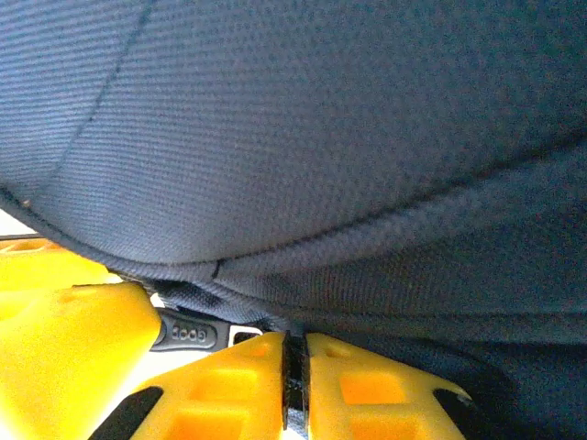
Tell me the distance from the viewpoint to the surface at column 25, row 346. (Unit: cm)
6.4 cm or so.
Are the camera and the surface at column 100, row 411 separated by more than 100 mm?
no
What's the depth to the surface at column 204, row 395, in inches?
Close to 2.6 in.
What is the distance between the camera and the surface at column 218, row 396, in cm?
It's about 6.7 cm away.
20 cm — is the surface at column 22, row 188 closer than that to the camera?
yes
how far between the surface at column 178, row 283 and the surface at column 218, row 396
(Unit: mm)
I'd say 29 mm.
